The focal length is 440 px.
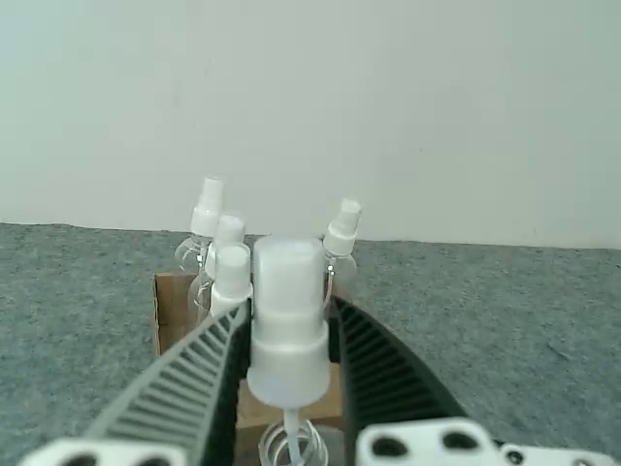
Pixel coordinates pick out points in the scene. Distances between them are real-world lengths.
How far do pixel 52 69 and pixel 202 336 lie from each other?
1.314ft

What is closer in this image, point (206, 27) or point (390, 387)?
point (390, 387)

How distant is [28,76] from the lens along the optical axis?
1.313ft

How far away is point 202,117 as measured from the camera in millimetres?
451

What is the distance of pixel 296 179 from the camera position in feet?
1.682

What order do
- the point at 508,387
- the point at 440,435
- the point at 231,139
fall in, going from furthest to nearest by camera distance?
the point at 231,139
the point at 508,387
the point at 440,435

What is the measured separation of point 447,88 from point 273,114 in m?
0.193

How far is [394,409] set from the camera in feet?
0.279

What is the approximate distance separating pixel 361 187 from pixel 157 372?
460mm

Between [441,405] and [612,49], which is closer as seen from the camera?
[441,405]

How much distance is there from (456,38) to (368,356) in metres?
0.440

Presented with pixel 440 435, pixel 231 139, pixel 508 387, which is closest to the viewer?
pixel 440 435

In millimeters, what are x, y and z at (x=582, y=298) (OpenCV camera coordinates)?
(319, 72, 511)

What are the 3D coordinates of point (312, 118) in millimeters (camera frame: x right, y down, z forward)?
(4, -127, 473)

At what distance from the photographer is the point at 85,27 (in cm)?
38.6

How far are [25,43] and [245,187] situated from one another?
243mm

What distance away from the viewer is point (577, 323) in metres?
0.472

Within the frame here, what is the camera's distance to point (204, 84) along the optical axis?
43.2cm

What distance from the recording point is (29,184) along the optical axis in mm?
457

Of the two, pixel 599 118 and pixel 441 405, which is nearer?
pixel 441 405

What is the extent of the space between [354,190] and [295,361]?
1.392ft

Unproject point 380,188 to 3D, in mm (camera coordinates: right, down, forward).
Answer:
(89, -59, 541)

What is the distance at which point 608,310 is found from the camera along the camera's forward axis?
1.643ft
